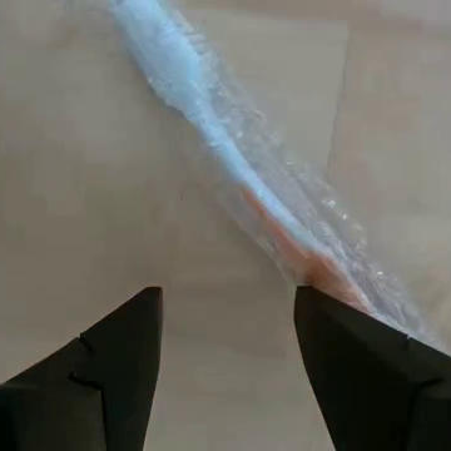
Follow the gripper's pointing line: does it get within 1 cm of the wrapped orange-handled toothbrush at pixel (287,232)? no
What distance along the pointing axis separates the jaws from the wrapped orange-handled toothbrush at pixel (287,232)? 1.5 cm
